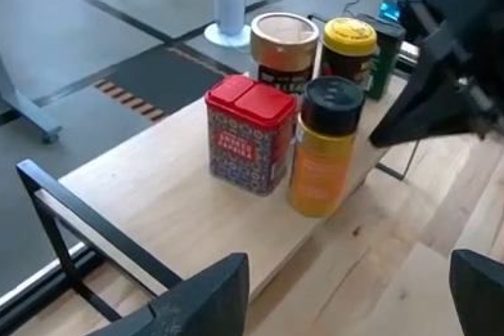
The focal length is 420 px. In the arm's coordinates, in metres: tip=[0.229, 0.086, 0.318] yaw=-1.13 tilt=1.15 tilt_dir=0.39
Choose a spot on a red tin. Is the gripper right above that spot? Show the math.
Red tin: at (247, 134)
Spot straight below the gripper: below the image
Gap right in the image ≈ -0.045 m
Gap up in the image ≈ 0.200 m
Image right, in the arm's axes = (cos(yaw), sin(yaw)) = (cos(-1.13), sin(-1.13)) = (0.427, -0.904)
Image up, in the arm's axes = (-sin(yaw), cos(yaw)) = (0.904, 0.427)
Move = gap right * image right + gap up * image up = -0.045 * (0.427, -0.904) + 0.200 * (0.904, 0.427) = (0.162, 0.126) m
Goal = tip + move = (0.229, 0.086) + (0.162, 0.126) = (0.391, 0.212) m
Distance to move = sqrt(0.162^2 + 0.126^2) = 0.205 m
Lined up (within 0.02 m)? 0.205 >= 0.02, so no
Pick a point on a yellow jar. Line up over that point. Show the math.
Yellow jar: at (349, 49)
Spot straight below the gripper: below the image
Gap right in the image ≈ 0.034 m
Gap up in the image ≈ 0.288 m
Image right, in the arm's axes = (cos(yaw), sin(yaw)) = (cos(-1.13), sin(-1.13)) = (0.427, -0.904)
Image up, in the arm's axes = (-sin(yaw), cos(yaw)) = (0.904, 0.427)
Move = gap right * image right + gap up * image up = 0.034 * (0.427, -0.904) + 0.288 * (0.904, 0.427) = (0.275, 0.092) m
Goal = tip + move = (0.229, 0.086) + (0.275, 0.092) = (0.504, 0.178) m
Distance to move = sqrt(0.275^2 + 0.092^2) = 0.290 m
Already lined up (within 0.02 m)? 0.290 >= 0.02, so no
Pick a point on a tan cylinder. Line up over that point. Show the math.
Tan cylinder: at (283, 45)
Spot straight below the gripper: below the image
Gap right in the image ≈ -0.023 m
Gap up in the image ≈ 0.263 m
Image right, in the arm's axes = (cos(yaw), sin(yaw)) = (cos(-1.13), sin(-1.13)) = (0.427, -0.904)
Image up, in the arm's axes = (-sin(yaw), cos(yaw)) = (0.904, 0.427)
Move = gap right * image right + gap up * image up = -0.023 * (0.427, -0.904) + 0.263 * (0.904, 0.427) = (0.228, 0.133) m
Goal = tip + move = (0.229, 0.086) + (0.228, 0.133) = (0.457, 0.219) m
Distance to move = sqrt(0.228^2 + 0.133^2) = 0.264 m
Already lined up (within 0.02 m)? 0.264 >= 0.02, so no
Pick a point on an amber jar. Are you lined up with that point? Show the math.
Amber jar: at (325, 148)
Spot straight below the gripper: below the image
Gap right in the image ≈ 0.015 m
Gap up in the image ≈ 0.177 m
Image right, in the arm's axes = (cos(yaw), sin(yaw)) = (cos(-1.13), sin(-1.13)) = (0.427, -0.904)
Image up, in the arm's axes = (-sin(yaw), cos(yaw)) = (0.904, 0.427)
Move = gap right * image right + gap up * image up = 0.015 * (0.427, -0.904) + 0.177 * (0.904, 0.427) = (0.166, 0.062) m
Goal = tip + move = (0.229, 0.086) + (0.166, 0.062) = (0.395, 0.148) m
Distance to move = sqrt(0.166^2 + 0.062^2) = 0.177 m
Lined up (within 0.02 m)? 0.177 >= 0.02, so no
